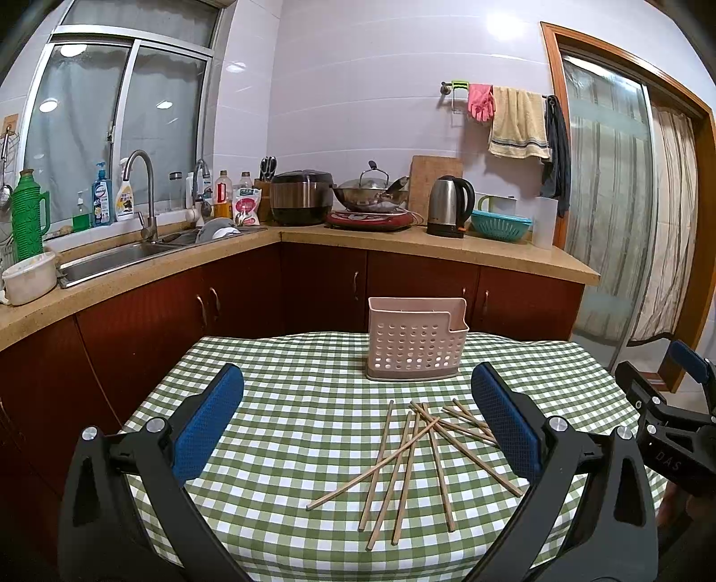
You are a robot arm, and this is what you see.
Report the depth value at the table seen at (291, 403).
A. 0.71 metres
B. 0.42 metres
B.
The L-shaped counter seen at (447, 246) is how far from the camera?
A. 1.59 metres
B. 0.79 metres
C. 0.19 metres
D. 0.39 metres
B.
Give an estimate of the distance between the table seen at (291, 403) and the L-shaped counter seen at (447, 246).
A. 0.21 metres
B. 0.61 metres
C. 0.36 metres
B.
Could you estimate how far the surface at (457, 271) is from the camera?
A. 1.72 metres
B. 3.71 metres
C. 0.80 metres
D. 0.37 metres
C.
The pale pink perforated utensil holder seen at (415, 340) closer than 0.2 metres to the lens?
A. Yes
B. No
B.
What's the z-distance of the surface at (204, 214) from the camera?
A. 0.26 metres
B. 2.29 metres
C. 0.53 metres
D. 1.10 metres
D.
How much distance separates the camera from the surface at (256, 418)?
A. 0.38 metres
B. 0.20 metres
A.
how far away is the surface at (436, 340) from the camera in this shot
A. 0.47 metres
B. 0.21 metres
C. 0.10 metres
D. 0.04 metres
A.
